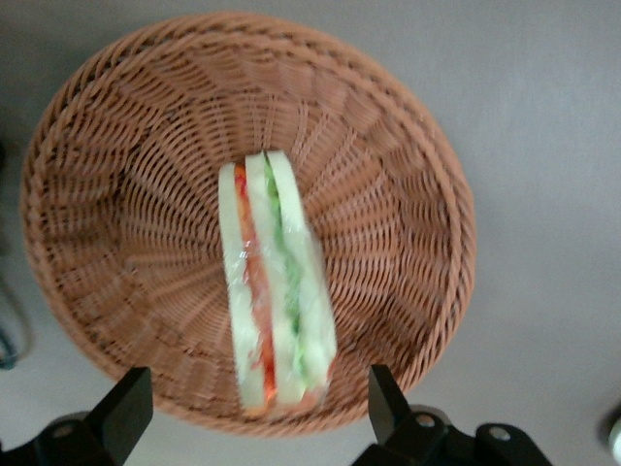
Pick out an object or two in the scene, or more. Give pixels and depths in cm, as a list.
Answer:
- sandwich [275,291]: 20.0 cm

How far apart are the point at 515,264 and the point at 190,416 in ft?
0.912

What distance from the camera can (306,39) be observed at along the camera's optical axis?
0.192 meters

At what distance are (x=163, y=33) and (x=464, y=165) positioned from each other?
20.3 cm

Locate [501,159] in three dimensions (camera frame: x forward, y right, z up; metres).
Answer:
(0.258, 0.129, 0.054)

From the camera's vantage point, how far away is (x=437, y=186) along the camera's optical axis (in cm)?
21.8

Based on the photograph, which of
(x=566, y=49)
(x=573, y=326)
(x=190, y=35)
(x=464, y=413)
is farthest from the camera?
(x=464, y=413)

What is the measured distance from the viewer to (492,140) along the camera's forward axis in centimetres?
25.3

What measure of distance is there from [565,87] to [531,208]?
81mm

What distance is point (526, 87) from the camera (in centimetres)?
24.0

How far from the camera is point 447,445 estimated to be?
0.323 feet

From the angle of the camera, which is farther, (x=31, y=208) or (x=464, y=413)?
(x=464, y=413)

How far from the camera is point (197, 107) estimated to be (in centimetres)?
24.7

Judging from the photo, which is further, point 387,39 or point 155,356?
point 155,356

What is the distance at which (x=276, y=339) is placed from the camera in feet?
0.623

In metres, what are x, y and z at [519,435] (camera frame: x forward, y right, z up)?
(0.097, 0.053, -0.051)

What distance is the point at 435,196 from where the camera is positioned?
22.5 cm

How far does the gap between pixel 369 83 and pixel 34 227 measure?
226 millimetres
